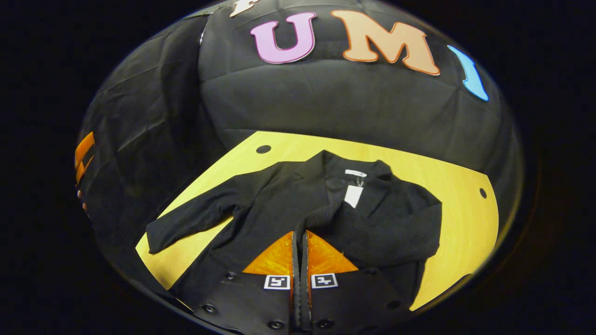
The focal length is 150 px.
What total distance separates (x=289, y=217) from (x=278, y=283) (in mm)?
219

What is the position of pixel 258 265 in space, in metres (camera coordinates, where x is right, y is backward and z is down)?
(-0.023, -0.084, 0.061)

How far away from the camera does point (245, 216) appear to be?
0.959 ft

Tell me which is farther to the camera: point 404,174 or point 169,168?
point 169,168

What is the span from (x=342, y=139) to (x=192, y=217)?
0.61m

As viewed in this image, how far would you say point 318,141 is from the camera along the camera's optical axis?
536 millimetres

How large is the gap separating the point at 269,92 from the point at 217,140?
581 millimetres

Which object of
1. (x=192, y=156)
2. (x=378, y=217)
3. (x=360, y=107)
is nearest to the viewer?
(x=378, y=217)

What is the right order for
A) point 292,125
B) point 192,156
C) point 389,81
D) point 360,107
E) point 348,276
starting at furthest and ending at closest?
1. point 192,156
2. point 292,125
3. point 360,107
4. point 389,81
5. point 348,276

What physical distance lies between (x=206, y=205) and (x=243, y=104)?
24.91 inches

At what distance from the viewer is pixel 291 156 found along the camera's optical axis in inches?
18.82

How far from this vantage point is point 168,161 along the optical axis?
699 millimetres

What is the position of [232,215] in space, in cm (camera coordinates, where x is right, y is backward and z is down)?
(-13.4, -31.0, 8.2)

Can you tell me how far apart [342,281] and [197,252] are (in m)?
0.31

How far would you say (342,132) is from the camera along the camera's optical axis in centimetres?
57.5

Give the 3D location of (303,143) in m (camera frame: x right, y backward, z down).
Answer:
(0.036, -0.541, -0.162)

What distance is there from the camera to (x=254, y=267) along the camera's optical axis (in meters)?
0.08

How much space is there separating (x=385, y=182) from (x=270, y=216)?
0.26 m

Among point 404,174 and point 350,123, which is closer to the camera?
point 404,174

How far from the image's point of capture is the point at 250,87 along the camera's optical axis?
1.919 ft

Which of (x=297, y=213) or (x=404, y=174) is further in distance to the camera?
(x=404, y=174)

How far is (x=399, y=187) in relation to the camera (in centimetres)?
28.8

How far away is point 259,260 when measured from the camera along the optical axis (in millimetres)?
90
